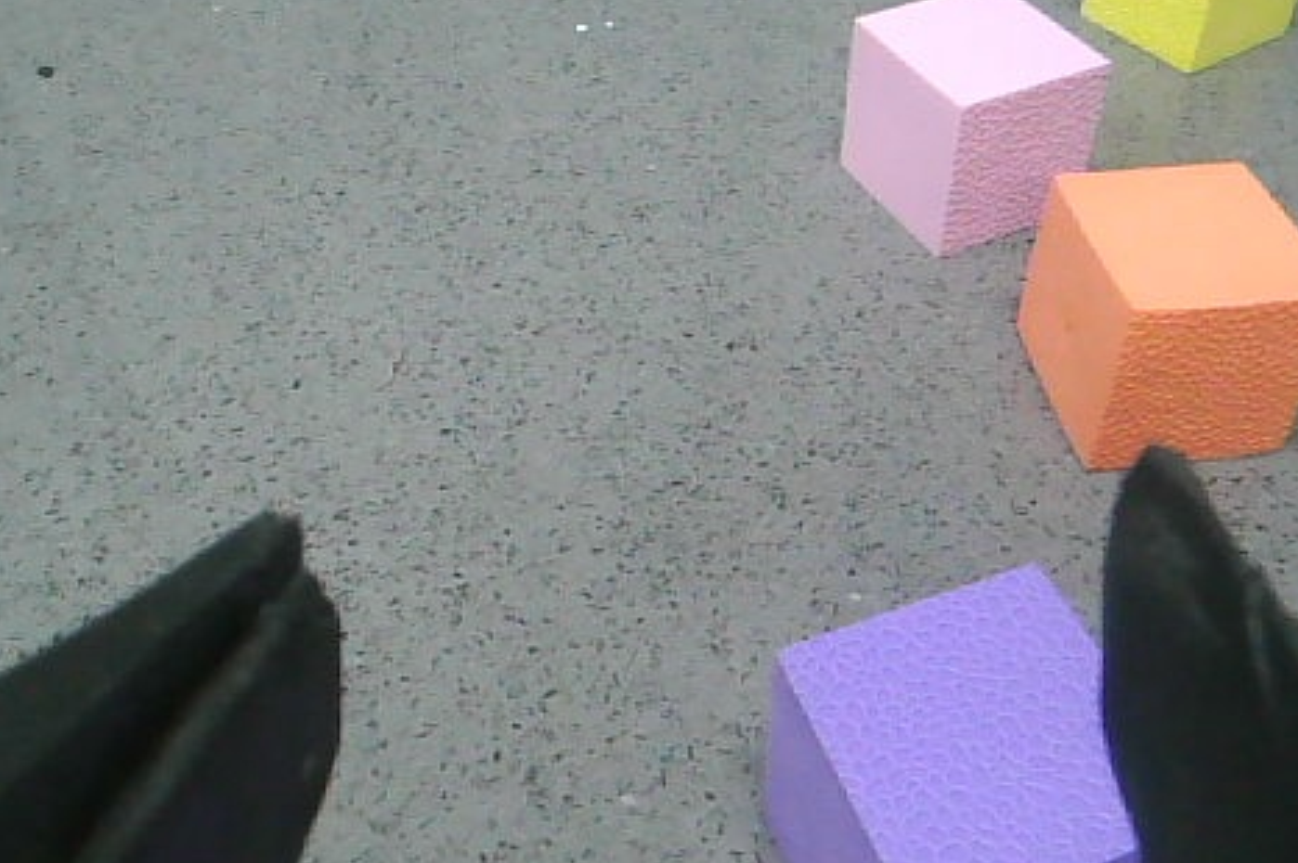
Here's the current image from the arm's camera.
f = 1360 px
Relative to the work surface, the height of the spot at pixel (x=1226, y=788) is 0.197 m.
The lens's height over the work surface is 0.280 m.
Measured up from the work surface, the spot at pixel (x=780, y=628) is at 0.000 m.
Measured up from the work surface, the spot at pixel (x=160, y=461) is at 0.000 m.
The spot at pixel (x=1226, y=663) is 0.203 m above the work surface.
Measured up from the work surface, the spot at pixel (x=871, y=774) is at 0.059 m.
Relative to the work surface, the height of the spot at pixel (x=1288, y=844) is 0.201 m.
